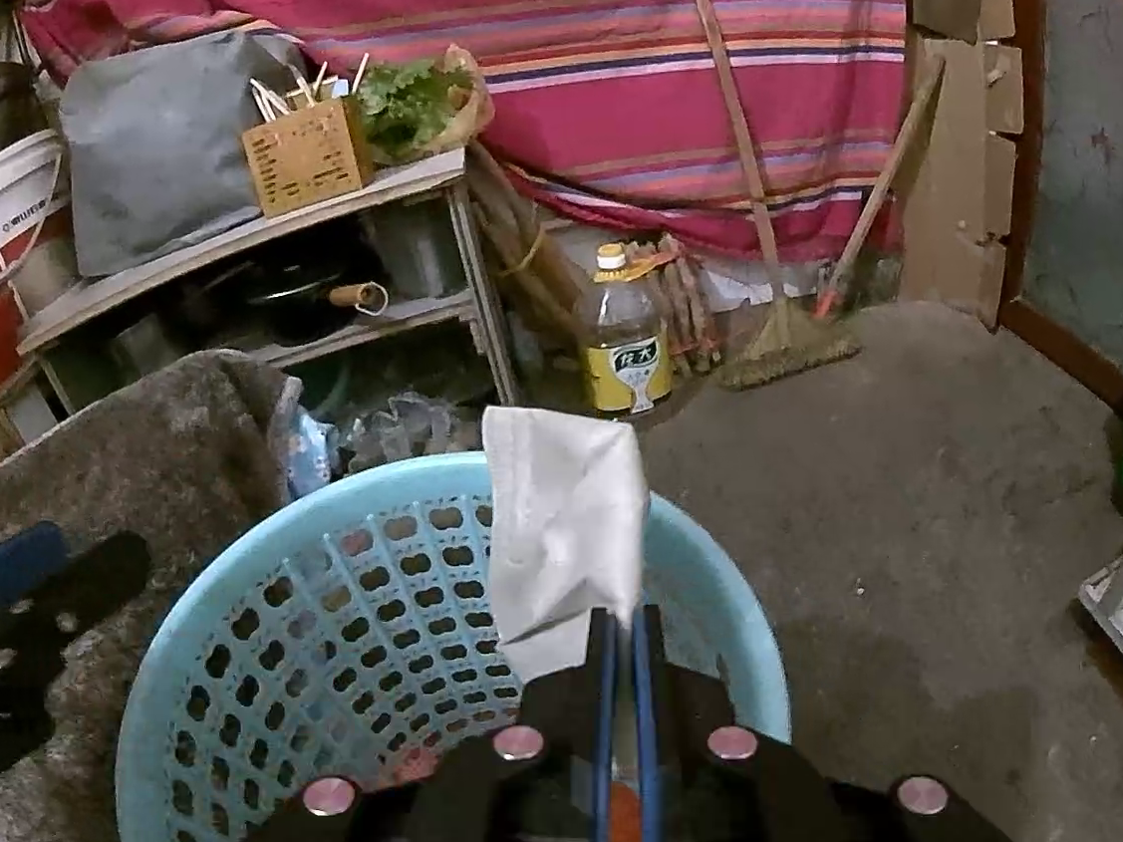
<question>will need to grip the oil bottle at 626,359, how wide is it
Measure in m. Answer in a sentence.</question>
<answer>Edge to edge, the oil bottle at 626,359 spans 0.143 m.</answer>
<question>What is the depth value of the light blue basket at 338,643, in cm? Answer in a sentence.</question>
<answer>Relative to the camera, the light blue basket at 338,643 sits at a depth of 28.5 cm.</answer>
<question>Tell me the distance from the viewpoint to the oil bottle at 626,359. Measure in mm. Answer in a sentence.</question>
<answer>From the viewpoint of this photo, the oil bottle at 626,359 is 1040 mm away.</answer>
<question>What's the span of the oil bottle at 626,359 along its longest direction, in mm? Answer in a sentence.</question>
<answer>Taking its longest dimension, the oil bottle at 626,359 measures about 300 mm.</answer>
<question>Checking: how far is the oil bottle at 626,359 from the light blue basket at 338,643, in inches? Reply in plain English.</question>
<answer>Straight-line distance, the oil bottle at 626,359 to the light blue basket at 338,643: 32.2 in.</answer>
